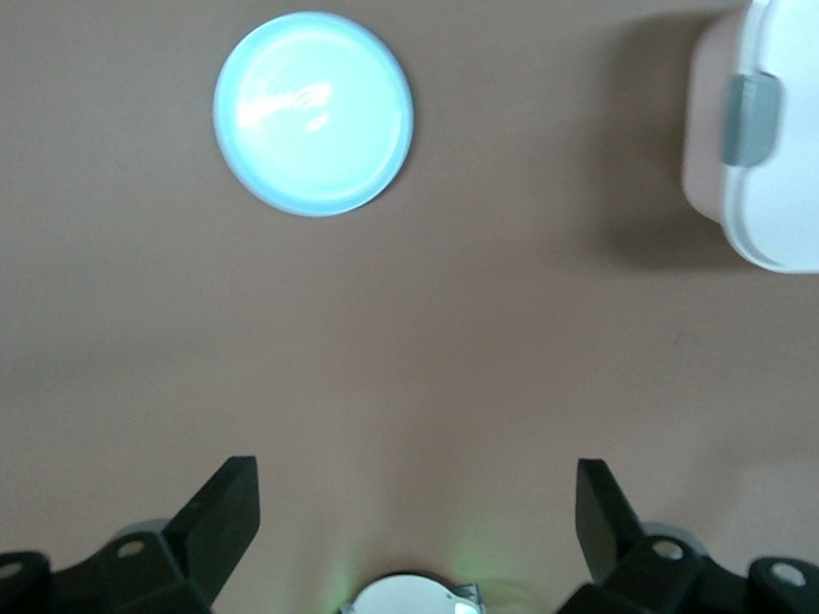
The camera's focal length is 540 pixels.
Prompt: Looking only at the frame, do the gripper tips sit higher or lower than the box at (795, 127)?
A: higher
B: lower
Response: B

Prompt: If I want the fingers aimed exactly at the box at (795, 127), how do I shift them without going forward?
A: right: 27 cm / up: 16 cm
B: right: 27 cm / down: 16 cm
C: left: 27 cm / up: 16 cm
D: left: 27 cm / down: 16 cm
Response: A

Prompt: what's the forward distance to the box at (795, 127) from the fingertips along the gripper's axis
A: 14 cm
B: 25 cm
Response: B

